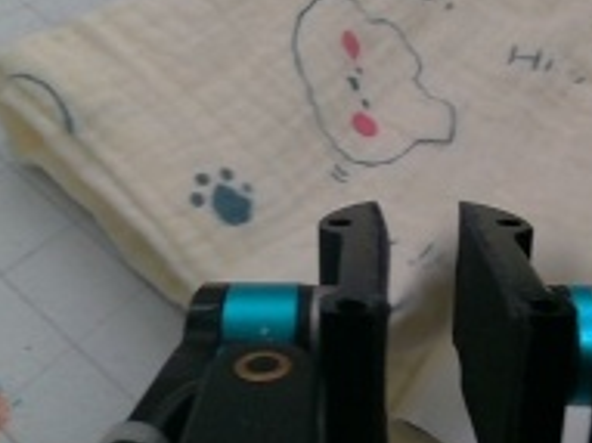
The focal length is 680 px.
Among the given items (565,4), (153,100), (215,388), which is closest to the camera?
(215,388)

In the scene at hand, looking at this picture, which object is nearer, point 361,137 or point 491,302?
point 491,302

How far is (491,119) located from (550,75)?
31 millimetres

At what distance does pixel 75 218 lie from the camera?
16.0cm

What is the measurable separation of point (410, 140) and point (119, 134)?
0.244 ft

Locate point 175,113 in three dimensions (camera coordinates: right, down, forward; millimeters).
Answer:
(-28, -25, 161)

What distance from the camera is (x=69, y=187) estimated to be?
0.153m

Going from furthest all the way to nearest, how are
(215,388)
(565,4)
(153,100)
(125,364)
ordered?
(565,4)
(153,100)
(125,364)
(215,388)

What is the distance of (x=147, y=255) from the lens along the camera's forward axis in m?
0.146

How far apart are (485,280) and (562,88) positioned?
5.33 inches

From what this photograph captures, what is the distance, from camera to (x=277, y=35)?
7.27 inches

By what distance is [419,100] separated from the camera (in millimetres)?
188

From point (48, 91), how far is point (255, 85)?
1.96 inches

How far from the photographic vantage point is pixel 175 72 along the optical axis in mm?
167

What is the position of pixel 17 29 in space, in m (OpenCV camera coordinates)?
(-0.078, -0.054, 0.197)

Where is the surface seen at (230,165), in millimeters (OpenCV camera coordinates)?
(-15, -13, 158)

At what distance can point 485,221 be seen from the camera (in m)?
0.097

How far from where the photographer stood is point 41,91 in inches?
5.97

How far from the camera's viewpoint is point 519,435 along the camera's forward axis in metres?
0.073

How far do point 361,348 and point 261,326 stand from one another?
1.3cm

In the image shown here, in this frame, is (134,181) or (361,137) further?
(361,137)

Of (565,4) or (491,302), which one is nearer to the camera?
(491,302)

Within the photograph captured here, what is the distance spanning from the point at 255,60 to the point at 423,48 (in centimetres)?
5.5
